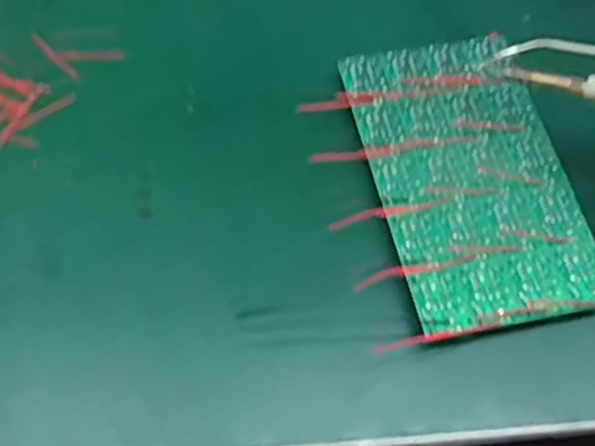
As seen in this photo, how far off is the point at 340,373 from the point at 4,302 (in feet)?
0.574

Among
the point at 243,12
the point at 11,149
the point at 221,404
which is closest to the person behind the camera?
the point at 221,404

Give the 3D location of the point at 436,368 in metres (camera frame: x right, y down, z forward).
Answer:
(0.067, 0.072, 0.360)

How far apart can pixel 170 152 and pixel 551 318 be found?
21.8 centimetres

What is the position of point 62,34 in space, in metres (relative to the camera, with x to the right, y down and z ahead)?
(-0.146, -0.116, 0.453)

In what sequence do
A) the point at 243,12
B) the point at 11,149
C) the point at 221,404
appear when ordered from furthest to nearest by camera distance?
the point at 243,12 → the point at 11,149 → the point at 221,404

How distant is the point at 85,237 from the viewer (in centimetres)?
38.6

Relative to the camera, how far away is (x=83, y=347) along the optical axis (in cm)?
36.8

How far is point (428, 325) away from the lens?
0.358 m

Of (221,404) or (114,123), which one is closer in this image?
(221,404)

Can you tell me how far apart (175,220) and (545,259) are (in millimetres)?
194

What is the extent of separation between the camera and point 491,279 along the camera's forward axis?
37.2 centimetres

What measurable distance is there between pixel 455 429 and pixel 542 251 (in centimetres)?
10.2

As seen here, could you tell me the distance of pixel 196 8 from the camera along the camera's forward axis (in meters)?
0.463

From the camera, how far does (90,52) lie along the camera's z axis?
44.7cm

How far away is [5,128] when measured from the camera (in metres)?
0.412

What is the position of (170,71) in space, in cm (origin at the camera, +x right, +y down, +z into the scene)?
(-7.6, -8.9, 43.6)

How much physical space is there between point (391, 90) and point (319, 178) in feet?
0.248

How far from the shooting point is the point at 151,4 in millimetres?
466

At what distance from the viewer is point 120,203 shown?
393mm

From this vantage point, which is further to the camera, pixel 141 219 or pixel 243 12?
pixel 243 12

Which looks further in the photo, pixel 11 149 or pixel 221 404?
pixel 11 149

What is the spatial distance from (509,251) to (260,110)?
6.08 inches
